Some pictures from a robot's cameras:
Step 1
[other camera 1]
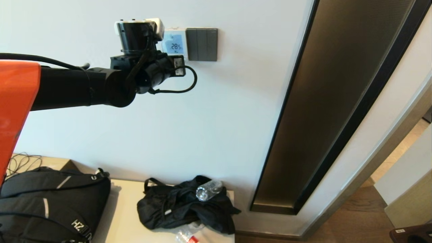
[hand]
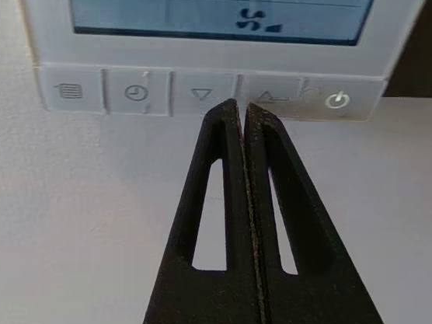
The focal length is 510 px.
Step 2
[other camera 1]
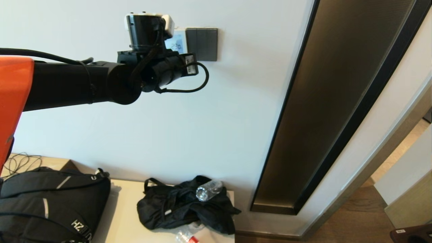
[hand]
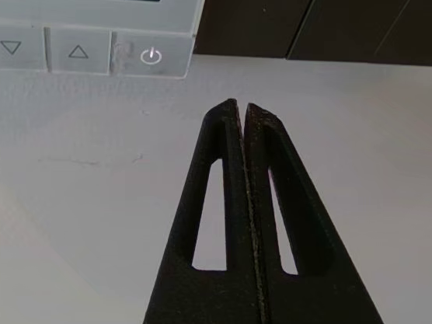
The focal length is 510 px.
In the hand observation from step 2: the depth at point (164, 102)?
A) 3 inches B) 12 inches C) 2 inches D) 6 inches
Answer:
D
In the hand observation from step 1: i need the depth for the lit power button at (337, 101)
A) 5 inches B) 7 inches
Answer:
A
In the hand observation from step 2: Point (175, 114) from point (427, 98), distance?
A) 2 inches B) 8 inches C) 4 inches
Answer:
C
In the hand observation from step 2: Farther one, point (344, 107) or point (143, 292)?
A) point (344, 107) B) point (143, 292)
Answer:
B
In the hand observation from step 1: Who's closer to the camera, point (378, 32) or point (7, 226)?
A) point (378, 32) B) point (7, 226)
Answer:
A
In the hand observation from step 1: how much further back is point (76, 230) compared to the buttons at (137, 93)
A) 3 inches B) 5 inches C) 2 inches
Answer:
A
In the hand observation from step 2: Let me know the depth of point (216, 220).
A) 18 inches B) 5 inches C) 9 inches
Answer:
C
